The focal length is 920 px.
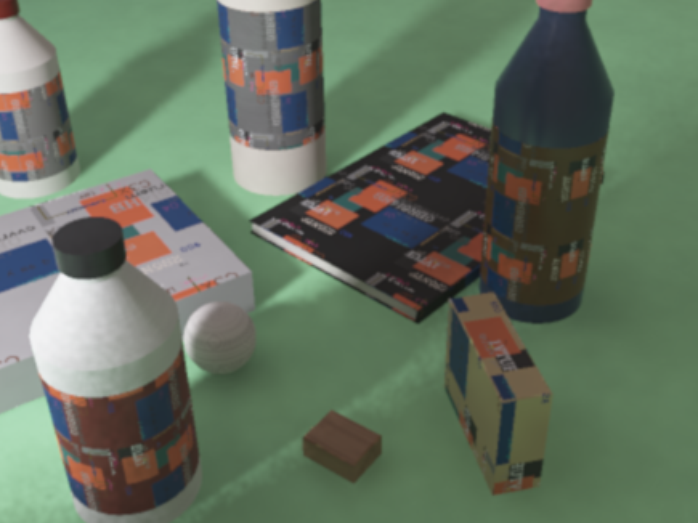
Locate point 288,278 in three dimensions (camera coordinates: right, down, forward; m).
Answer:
(-0.042, 0.011, 0.634)

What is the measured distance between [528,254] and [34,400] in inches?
12.01

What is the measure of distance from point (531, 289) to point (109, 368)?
0.280 meters

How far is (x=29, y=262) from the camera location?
597 millimetres

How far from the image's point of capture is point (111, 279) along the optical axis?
1.316 ft

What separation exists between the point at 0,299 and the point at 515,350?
31.3 centimetres

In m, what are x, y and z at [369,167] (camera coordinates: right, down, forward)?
(0.016, -0.075, 0.732)

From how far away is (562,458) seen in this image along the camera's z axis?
500 millimetres

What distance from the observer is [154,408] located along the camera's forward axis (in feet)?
1.396

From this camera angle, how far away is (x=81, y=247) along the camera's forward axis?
0.391m

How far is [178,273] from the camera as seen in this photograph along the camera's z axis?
1.917ft

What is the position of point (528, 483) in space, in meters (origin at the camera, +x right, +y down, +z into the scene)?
(0.092, 0.114, 0.480)

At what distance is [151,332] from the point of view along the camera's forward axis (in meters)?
0.410

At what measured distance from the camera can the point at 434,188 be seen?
0.705 meters

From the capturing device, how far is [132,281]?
0.409m
